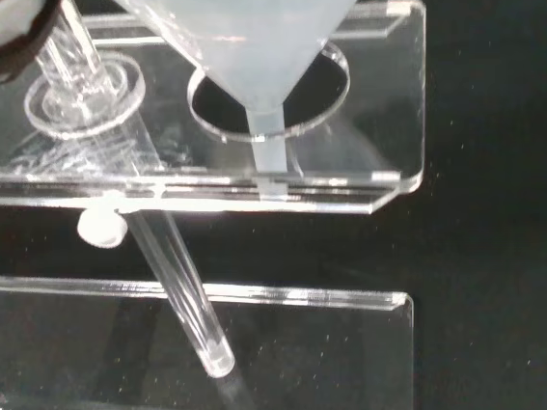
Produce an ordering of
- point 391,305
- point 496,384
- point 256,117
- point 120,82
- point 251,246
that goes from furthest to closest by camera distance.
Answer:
point 251,246 > point 391,305 > point 496,384 > point 120,82 > point 256,117

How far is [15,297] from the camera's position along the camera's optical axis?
36.6 cm

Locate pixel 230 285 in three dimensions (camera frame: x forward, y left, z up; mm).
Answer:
(347, 26, -47)

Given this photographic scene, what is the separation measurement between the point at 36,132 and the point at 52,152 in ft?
0.04

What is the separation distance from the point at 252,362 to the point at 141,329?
0.226ft

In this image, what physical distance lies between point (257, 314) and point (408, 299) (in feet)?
0.28

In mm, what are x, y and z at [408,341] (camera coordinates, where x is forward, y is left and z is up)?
(306, -70, -71)

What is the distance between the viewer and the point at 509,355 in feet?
0.97

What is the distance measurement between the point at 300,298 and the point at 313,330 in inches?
0.85

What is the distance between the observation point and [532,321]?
305mm

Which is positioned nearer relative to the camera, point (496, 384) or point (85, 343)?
point (496, 384)

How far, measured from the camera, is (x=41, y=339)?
0.34 metres

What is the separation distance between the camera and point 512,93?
421mm

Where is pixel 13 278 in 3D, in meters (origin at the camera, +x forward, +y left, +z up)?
(0.377, 0.163, -0.046)

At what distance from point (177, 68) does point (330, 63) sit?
4.6cm

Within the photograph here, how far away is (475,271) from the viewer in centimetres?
33.0

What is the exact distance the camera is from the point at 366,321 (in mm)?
317

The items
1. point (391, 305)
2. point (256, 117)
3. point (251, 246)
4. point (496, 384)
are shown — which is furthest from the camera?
point (251, 246)

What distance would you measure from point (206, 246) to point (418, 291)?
0.434ft

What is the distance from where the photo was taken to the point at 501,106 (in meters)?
0.41

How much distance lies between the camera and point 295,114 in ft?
0.50

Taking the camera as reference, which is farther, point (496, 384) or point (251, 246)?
point (251, 246)

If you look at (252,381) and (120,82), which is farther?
(252,381)
